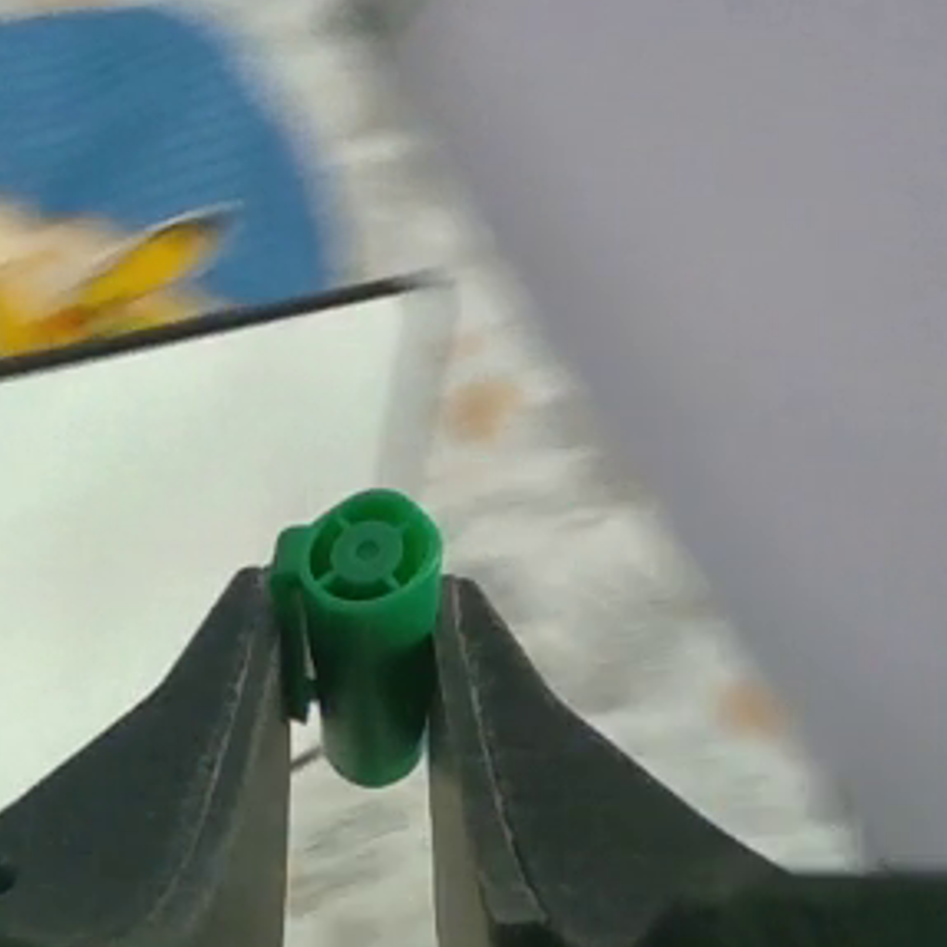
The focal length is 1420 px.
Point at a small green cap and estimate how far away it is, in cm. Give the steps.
Location: (358, 559)
Opposite edges: (285, 638), (430, 638)
Apparent span = 430 − 285 = 145 px
Real span ≈ 1.3 cm
Depth = focal length × real span / apparent span = 1420 × 1.3 / 145 = 12.7 cm
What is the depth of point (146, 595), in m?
0.462
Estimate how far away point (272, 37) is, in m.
0.948
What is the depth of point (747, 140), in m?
0.900
